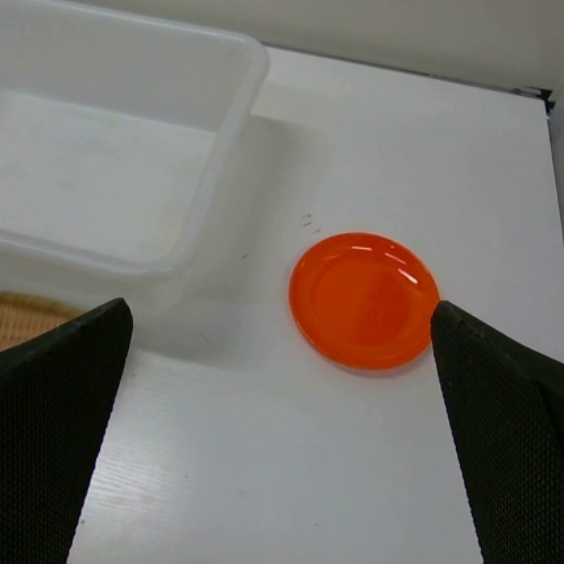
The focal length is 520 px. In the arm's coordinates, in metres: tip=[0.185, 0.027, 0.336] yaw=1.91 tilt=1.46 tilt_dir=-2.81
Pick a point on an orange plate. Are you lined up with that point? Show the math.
Orange plate: pixel (364, 299)
Where the gripper would land if lowered vertically: (265, 490)
Error right in the image ≈ 0.091 m
Error up in the image ≈ 0.177 m
Image right, in the arm's axes = (cos(yaw), sin(yaw)) = (cos(1.91), sin(1.91)) = (-0.333, 0.943)
Image up, in the arm's axes = (-sin(yaw), cos(yaw)) = (-0.943, -0.333)
Move = error right × image right + error up × image up = 0.091 × (-0.333, 0.943) + 0.177 × (-0.943, -0.333) = (-0.197, 0.027) m
Target = tip + move = (0.185, 0.027) + (-0.197, 0.027) = (-0.012, 0.054) m
Length of the move = √((-0.197)² + 0.027²) = 0.199 m
Lined up (within 0.02 m)? 0.199 ≥ 0.02, so no
